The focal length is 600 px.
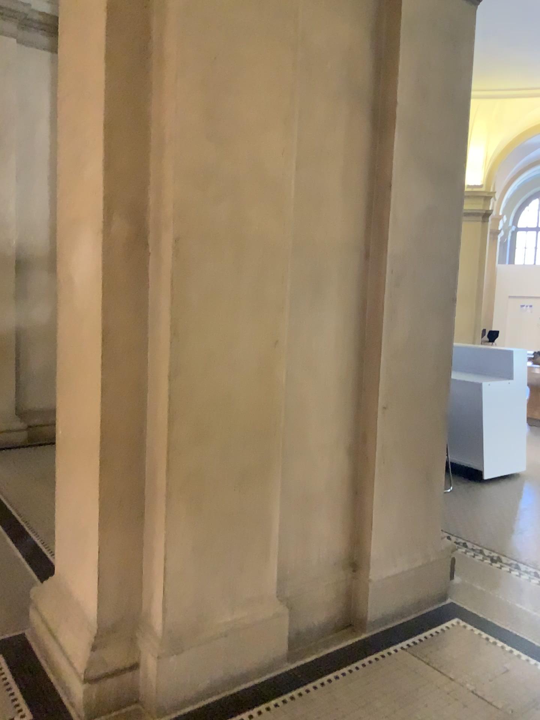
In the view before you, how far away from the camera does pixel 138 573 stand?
2.32 m

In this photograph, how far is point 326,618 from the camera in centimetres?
279

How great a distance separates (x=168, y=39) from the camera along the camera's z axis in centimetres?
206

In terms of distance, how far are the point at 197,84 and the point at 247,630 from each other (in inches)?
82.1

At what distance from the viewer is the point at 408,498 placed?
2.97m

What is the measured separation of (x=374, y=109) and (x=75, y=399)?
184cm

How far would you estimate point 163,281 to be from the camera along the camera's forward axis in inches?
85.7

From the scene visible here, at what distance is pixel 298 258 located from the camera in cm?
255

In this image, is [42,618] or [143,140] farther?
[42,618]

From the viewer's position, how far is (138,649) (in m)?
2.29

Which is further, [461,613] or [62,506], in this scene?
[461,613]

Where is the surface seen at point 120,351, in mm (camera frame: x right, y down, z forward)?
(-544, -2, 2201)

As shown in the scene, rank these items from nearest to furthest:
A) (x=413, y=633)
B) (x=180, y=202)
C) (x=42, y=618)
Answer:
(x=180, y=202)
(x=42, y=618)
(x=413, y=633)

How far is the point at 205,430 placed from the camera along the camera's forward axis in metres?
2.24

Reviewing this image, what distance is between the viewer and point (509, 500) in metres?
4.78

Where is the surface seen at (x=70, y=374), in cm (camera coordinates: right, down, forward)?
(-82, 9, 247)

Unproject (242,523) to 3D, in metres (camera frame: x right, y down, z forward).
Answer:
(-0.11, 0.68, 2.39)

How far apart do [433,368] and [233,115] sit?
1566 mm

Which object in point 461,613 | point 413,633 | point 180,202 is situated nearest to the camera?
point 180,202

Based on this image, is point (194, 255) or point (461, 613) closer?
point (194, 255)

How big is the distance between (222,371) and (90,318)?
52 cm

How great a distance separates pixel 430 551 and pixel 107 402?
191 centimetres

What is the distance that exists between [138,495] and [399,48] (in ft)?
7.35
